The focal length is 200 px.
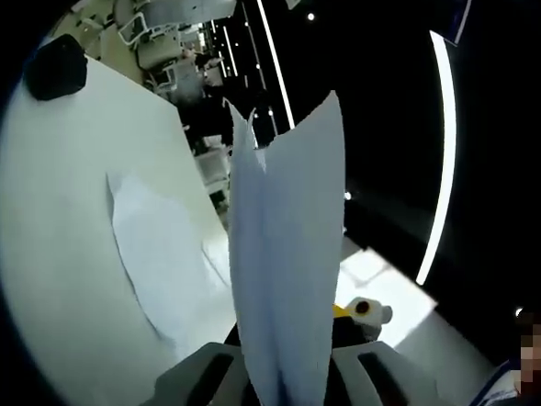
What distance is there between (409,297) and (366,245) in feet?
4.640

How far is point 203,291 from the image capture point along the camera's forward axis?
1.106 ft

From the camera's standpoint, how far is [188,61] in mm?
2456

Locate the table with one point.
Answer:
(53,226)

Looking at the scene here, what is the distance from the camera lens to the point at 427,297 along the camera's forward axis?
1.811 metres

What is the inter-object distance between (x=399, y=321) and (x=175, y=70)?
5078 millimetres

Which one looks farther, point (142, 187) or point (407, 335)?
point (407, 335)

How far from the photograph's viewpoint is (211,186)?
3084 mm

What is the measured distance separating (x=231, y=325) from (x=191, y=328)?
0.204m

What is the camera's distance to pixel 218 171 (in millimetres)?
2467

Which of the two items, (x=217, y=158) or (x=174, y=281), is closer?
(x=174, y=281)

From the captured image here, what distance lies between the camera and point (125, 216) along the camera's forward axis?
0.184 metres

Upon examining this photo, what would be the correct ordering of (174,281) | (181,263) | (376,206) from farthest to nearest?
(376,206), (181,263), (174,281)

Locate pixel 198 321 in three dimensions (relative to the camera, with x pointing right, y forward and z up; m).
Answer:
(-0.117, 0.245, -0.182)

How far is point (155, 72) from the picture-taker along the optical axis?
2.230 metres

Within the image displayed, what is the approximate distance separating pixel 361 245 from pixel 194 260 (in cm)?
356.8

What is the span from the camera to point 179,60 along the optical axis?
2.354 meters

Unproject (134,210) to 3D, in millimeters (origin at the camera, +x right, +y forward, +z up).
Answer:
(-183, 211, -9)
